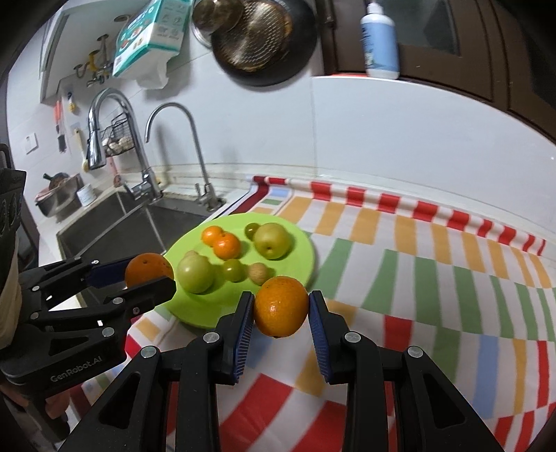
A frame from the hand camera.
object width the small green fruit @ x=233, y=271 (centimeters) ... 3
